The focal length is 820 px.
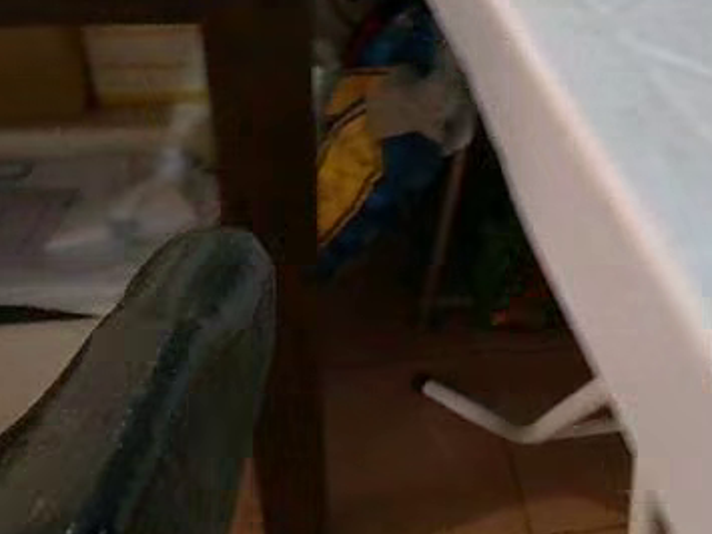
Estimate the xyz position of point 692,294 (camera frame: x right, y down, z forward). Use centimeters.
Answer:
(6.3, 0.5, 14.7)

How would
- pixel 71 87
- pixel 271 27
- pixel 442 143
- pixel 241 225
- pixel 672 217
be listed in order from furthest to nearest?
1. pixel 71 87
2. pixel 442 143
3. pixel 241 225
4. pixel 271 27
5. pixel 672 217

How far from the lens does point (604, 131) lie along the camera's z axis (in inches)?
7.54

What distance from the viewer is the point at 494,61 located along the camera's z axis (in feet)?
0.829

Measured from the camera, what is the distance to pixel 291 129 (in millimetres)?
503

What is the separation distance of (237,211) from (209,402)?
47.3 cm

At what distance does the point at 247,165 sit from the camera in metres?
0.519

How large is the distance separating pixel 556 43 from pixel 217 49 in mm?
274

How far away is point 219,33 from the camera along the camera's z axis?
17.89 inches

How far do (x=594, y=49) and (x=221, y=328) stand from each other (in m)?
0.181

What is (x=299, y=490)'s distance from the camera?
781mm

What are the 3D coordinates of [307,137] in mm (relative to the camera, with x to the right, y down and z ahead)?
(-28, -80, 508)

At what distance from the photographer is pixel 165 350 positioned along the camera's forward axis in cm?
7.4

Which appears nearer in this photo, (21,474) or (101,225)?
(21,474)

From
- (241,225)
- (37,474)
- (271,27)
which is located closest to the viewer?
(37,474)

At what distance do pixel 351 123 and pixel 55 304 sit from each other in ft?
1.158

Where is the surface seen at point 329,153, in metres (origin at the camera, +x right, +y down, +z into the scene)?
(-0.024, -0.116, 0.836)

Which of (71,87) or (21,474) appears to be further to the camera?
(71,87)

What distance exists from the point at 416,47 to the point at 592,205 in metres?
0.676

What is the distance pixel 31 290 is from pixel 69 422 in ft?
2.784

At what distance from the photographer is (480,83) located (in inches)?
10.55

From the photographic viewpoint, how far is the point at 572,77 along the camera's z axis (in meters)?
0.214

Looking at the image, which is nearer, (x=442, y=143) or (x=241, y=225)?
(x=241, y=225)
